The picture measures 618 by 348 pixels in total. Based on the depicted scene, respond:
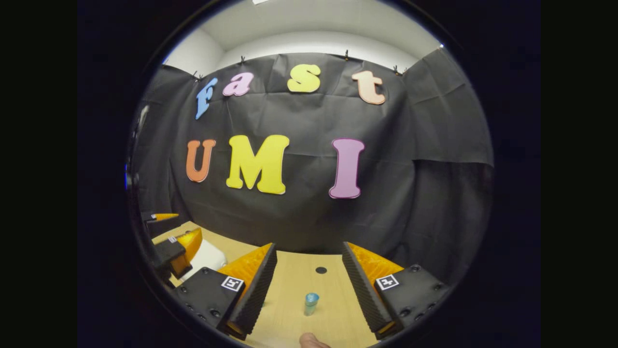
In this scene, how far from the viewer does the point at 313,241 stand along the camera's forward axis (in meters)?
0.723

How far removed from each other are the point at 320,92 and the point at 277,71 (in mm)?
336

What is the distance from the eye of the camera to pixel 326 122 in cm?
70.5

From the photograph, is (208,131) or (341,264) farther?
(208,131)

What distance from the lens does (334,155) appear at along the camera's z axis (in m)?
0.685

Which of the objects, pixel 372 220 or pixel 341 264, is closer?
pixel 341 264

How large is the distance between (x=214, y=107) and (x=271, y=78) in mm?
447

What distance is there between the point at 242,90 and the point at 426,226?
142.0 centimetres

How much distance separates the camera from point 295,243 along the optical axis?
2.383 ft

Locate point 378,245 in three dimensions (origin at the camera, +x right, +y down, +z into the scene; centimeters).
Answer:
(39.4, 45.5, 72.3)

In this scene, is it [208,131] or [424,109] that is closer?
[424,109]

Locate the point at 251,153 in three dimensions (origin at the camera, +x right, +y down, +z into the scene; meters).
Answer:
(-0.298, -0.129, 0.709)

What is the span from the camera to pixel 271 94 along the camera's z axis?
71.9 centimetres

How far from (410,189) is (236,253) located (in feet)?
3.399

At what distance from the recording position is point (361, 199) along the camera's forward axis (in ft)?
2.330

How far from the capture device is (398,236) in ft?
2.411

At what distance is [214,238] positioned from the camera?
69.4 centimetres

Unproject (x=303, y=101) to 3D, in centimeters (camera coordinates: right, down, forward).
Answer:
(-4.0, -45.5, 71.6)

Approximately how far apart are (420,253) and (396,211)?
36.3 cm

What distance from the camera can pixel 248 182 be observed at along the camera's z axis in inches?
28.02

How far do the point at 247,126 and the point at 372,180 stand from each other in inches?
28.53
